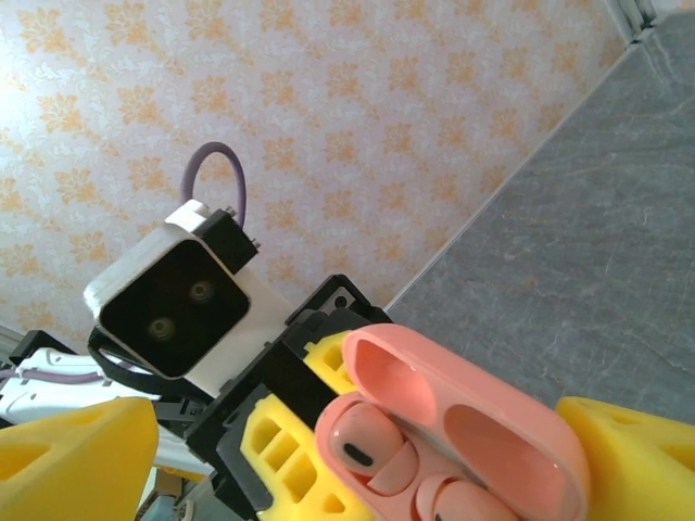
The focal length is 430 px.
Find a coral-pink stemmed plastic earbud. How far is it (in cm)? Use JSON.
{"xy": [367, 442], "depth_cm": 9.2}
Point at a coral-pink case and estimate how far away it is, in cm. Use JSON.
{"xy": [505, 442], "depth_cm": 8.3}
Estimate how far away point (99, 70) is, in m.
0.537
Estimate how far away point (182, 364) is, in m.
0.150
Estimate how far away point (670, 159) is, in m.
0.478
